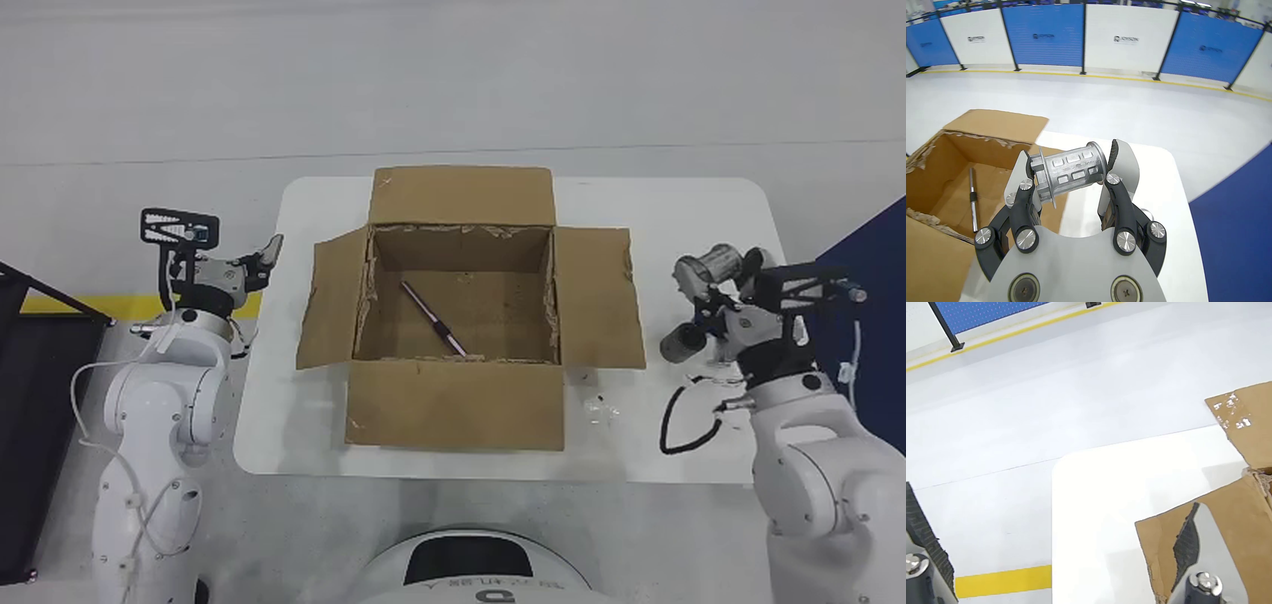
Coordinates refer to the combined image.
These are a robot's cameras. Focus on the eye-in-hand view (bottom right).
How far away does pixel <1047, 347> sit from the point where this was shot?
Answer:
approximately 2.35 metres
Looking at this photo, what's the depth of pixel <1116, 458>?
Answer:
approximately 0.50 metres
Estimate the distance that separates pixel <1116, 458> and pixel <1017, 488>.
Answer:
approximately 0.99 metres
